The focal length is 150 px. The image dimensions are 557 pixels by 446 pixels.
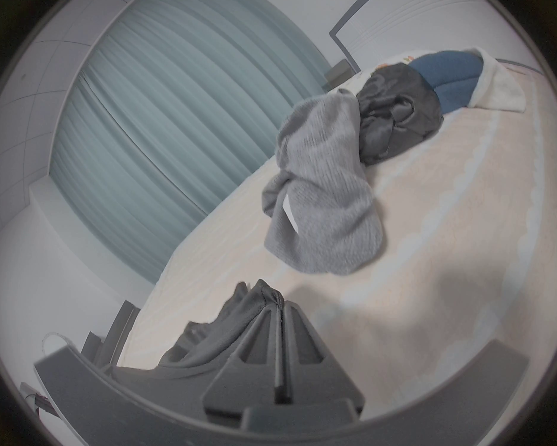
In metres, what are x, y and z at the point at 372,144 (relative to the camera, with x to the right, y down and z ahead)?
(0.125, -0.103, 0.171)

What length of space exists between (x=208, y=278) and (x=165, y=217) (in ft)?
5.13

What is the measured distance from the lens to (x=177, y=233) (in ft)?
5.04

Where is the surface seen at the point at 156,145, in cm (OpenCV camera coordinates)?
(-109.8, -70.6, 107.2)

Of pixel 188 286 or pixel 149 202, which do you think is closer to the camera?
pixel 188 286

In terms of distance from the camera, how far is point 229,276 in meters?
0.25

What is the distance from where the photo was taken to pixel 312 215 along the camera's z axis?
0.12 m

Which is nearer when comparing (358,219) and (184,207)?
(358,219)

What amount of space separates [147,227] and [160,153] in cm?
89.6

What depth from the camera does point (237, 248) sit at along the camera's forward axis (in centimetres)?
31.3

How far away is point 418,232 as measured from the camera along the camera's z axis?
96 mm

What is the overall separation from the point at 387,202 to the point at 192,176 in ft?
4.91

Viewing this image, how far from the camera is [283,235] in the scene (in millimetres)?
172

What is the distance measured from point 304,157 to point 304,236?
71 millimetres

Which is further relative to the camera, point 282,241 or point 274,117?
point 274,117

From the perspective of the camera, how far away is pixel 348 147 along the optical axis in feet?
0.41

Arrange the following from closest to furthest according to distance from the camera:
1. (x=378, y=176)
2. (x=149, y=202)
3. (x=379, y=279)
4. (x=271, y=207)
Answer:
(x=379, y=279) < (x=378, y=176) < (x=271, y=207) < (x=149, y=202)

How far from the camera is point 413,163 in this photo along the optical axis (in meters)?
0.14

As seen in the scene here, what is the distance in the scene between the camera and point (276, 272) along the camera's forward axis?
0.589ft

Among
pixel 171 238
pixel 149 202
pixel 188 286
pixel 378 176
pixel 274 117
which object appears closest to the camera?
pixel 378 176

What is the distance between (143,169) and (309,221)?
178.1 centimetres

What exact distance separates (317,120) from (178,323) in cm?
42.3

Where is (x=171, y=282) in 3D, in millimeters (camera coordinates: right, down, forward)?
(-456, 251, 546)
